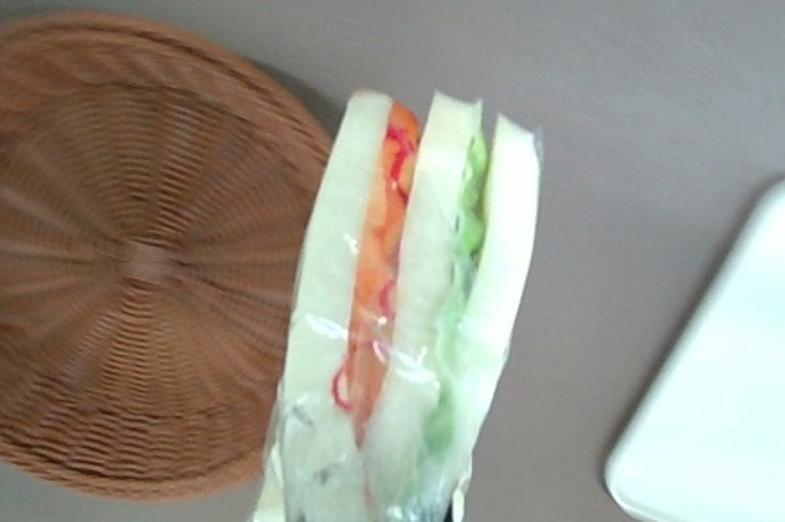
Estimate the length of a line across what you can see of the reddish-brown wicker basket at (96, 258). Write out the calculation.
Real size: about 28.4 cm
Edges: (36, 475), (137, 20)
Apparent size = sqrt((137 - 36)^2 + (475 - 20)^2) = 466 px
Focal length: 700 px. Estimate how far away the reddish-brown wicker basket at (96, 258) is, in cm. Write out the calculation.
Distance from the camera = focal length * real size / apparent size = 700 * 28.4 / 466 = 42.7 cm
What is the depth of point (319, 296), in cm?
12.6
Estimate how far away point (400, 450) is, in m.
0.12
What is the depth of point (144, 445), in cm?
44.2
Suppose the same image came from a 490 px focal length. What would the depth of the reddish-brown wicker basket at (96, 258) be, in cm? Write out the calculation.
Distance from the camera = focal length * real size / apparent size = 490 * 28.4 / 466 = 29.9 cm
